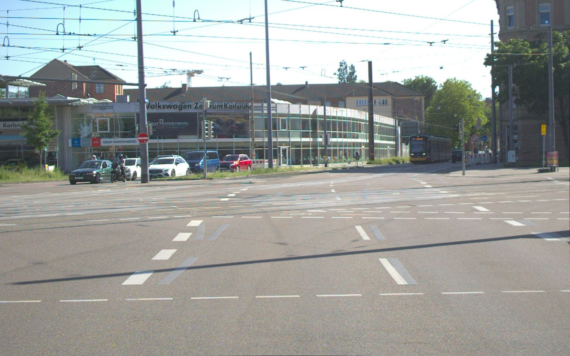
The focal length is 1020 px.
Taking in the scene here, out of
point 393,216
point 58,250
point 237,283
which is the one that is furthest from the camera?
point 393,216

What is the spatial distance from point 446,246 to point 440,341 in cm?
890

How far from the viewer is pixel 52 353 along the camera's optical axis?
7980 millimetres

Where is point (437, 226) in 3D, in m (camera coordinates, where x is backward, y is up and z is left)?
(-21.01, -1.08, -3.19)

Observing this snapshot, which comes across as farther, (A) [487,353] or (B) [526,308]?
(B) [526,308]

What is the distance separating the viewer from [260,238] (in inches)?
727

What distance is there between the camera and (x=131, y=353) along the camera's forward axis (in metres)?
7.95

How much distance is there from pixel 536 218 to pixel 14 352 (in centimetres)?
1671

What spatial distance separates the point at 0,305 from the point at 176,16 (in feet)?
63.8

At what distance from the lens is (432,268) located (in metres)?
14.1

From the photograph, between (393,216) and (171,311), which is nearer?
(171,311)

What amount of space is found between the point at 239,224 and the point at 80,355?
13.5 m

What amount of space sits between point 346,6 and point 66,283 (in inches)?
697

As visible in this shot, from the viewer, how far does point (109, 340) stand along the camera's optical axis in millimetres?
8564

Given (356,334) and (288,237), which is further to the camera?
(288,237)

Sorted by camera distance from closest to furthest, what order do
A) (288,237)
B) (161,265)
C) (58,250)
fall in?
(161,265)
(58,250)
(288,237)

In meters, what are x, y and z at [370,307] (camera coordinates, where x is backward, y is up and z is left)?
(-10.50, -1.36, -0.90)

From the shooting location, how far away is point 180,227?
68.0 ft

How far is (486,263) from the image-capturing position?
14.8 m

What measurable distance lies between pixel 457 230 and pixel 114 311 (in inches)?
438

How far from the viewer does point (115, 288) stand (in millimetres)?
12010

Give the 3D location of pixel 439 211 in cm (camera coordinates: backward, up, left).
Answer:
(-2510, -90, -387)

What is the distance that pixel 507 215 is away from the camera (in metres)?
24.0
